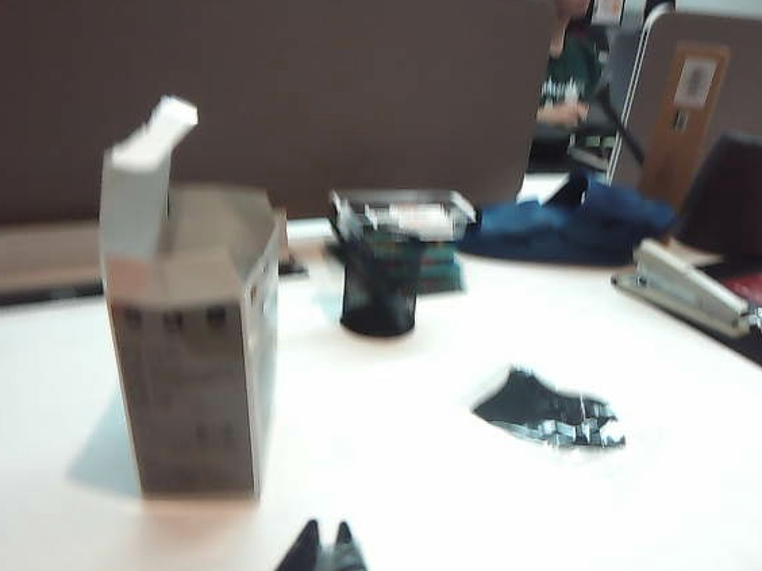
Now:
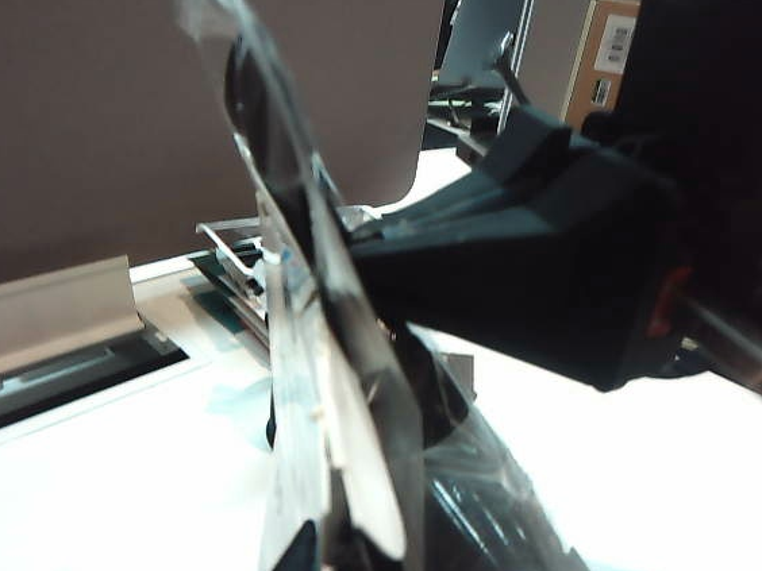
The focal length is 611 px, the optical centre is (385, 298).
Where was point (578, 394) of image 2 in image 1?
[580, 342]
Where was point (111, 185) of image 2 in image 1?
[283, 164]
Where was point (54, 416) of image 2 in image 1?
hidden
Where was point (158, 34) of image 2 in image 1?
[323, 69]
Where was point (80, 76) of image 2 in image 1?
[272, 93]
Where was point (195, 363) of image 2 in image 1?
[311, 280]
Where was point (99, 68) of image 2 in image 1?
[284, 88]
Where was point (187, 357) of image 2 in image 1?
[307, 274]
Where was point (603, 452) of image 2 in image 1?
[574, 374]
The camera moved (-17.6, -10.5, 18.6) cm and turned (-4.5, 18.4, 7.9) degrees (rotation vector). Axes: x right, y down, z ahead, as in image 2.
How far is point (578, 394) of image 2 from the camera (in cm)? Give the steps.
Same point in image 1: (580, 342)
Lens distortion: small
With the camera's turn undone = (580, 342) rotated by (4.5, -18.4, -7.9) degrees = (379, 280)
Disparity in x = 379 - 578 = -199 px
Pixels from centre = 379 - 385 = -6 px
Depth = (focal length * move right - pixels from centre * move ahead) / disparity = (611 * (-17.6) - (-6) * 18.6) / (-199) = (-10753.6 - (-111.6)) / (-199) = -10642 / (-199) = 53.5 cm
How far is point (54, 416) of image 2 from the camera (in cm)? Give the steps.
Same point in image 1: hidden, so can't triangulate
Depth ~ 43.8 cm
